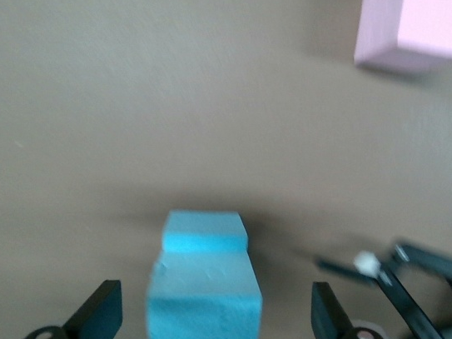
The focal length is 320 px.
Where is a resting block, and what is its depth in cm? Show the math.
Location: (205, 296)
Opposite edges: (150, 286), (258, 286)
Apparent size = 258 - 150 = 108 px
True size ≈ 5.3 cm
Depth = focal length * true size / apparent size = 320 * 5.3 / 108 = 15.7 cm
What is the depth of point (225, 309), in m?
0.152
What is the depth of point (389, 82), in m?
0.284
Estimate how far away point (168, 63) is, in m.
0.259
